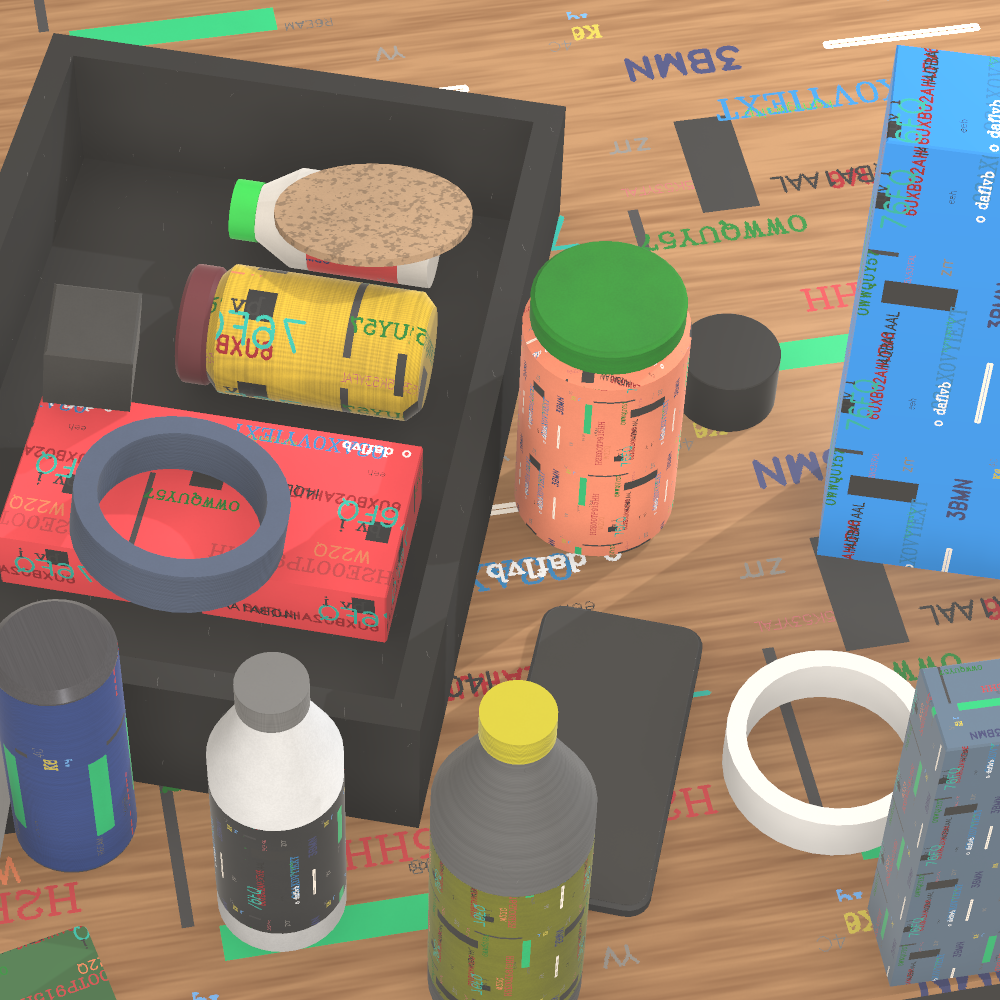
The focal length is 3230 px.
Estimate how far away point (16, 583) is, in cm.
149.1
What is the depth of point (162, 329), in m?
1.591
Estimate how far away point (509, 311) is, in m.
1.508
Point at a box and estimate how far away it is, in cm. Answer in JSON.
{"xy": [209, 518], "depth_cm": 147.3}
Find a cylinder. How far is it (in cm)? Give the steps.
Pixel: (731, 372)
Opposite edges: (727, 431), (739, 315)
Size in the image = √((739 − 727)² + (431 − 315)²) = 117 px
Actual size ≈ 5.7 cm
Distance = focal length × actual size ÷ size in the image = 3230 × 5.7 ÷ 117 = 157.4 cm
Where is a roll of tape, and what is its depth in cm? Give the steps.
Pixel: (171, 574)
Opposite edges: (72, 496), (286, 532)
Size in the image = √((286 − 72)² + (532 − 496)²) = 217 px
Actual size ≈ 9.6 cm
Distance = focal length × actual size ÷ size in the image = 3230 × 9.6 ÷ 217 = 142.9 cm
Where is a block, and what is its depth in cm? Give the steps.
Pixel: (91, 347)
Opposite edges: (84, 406), (98, 289)
Size in the image = √((98 − 84)² + (406 − 289)²) = 118 px
Actual size ≈ 5.5 cm
Distance = focal length × actual size ÷ size in the image = 3230 × 5.5 ÷ 118 = 150.6 cm
